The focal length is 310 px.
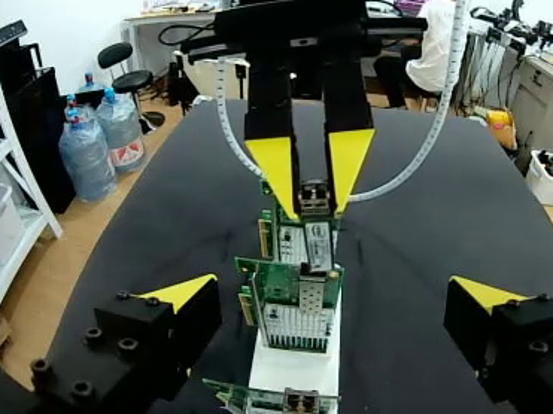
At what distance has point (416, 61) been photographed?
1694 millimetres

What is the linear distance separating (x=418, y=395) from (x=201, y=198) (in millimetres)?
368

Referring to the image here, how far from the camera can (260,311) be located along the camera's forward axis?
21.4 centimetres

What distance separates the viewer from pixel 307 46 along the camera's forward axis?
6.29 inches

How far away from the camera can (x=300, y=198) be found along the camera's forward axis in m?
0.156

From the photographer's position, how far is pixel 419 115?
2.098 feet

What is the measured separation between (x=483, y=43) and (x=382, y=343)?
8.574 ft

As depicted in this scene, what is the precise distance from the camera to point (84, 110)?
1460 mm

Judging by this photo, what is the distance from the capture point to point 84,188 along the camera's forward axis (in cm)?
151.0

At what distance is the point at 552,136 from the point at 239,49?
208.3 cm

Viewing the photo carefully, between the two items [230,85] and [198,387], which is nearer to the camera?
[198,387]

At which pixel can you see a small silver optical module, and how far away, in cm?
[313, 200], 15.4 cm

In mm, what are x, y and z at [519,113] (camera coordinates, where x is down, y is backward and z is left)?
(-577, -1533, -1575)

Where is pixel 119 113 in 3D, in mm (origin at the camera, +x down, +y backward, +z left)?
(-475, -1535, 888)

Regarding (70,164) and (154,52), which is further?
(154,52)

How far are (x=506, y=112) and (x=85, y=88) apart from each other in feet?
8.629

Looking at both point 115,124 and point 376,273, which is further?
point 115,124

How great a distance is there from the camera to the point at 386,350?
274mm
